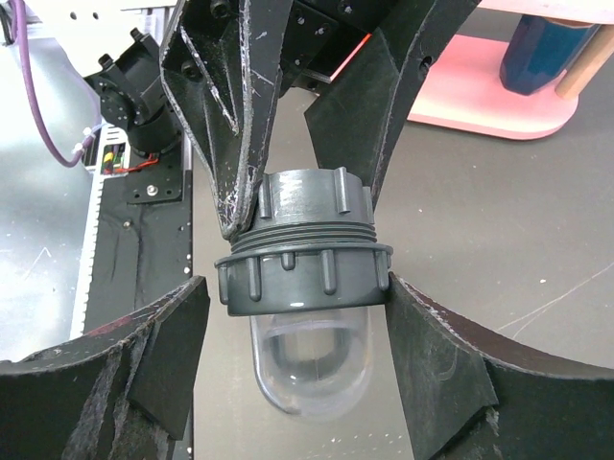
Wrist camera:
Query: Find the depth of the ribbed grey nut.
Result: Roughly 0.120 m
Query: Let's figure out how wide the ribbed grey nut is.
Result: Roughly 0.052 m
